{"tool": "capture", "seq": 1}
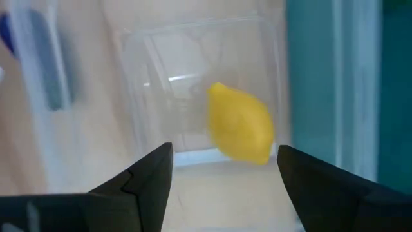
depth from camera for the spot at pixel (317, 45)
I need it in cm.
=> 15.7
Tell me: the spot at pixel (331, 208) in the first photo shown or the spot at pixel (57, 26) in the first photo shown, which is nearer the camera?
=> spot at pixel (331, 208) in the first photo shown
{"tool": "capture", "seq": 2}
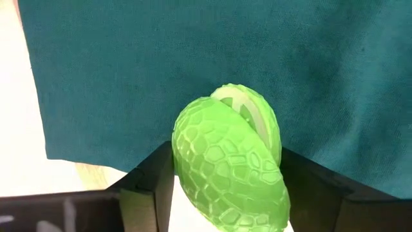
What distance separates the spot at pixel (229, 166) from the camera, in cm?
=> 7.9
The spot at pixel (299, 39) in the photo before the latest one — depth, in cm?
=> 15.8
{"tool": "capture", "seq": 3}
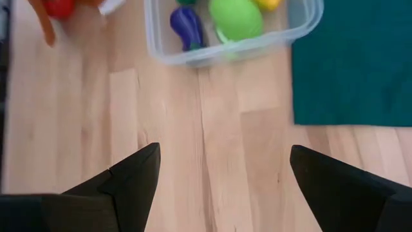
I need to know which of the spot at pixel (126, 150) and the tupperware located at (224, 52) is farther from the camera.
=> spot at pixel (126, 150)
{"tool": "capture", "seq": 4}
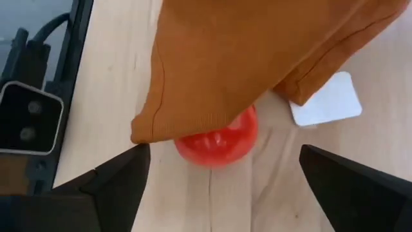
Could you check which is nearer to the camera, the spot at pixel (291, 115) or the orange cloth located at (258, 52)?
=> orange cloth located at (258, 52)
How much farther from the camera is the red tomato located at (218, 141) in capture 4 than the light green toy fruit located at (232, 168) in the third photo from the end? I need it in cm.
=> 3.4
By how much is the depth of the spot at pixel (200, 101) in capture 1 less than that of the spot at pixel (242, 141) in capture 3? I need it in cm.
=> 7.8
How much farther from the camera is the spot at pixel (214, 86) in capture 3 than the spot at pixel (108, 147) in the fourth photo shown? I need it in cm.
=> 10.7
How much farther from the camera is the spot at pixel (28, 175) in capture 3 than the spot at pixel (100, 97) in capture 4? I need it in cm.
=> 14.7
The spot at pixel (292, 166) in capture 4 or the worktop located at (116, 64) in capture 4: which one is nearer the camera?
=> spot at pixel (292, 166) in capture 4
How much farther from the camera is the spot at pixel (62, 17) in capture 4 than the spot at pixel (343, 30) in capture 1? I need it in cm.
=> 3.2
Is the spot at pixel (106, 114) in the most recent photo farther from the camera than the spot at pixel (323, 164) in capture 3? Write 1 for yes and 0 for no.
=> 1
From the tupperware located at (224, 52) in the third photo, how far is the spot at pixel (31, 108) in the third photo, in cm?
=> 33.1
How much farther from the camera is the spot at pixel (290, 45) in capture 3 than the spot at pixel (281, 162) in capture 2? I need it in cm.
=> 16.4
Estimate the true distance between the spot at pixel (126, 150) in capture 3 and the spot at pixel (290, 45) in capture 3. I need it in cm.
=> 25.1
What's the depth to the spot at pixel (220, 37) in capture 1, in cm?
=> 16.3
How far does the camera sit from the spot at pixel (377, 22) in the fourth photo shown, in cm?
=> 12.5
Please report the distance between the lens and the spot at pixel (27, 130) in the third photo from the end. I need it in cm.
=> 13.7
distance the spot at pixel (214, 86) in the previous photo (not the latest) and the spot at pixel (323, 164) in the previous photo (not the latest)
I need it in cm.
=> 19.6
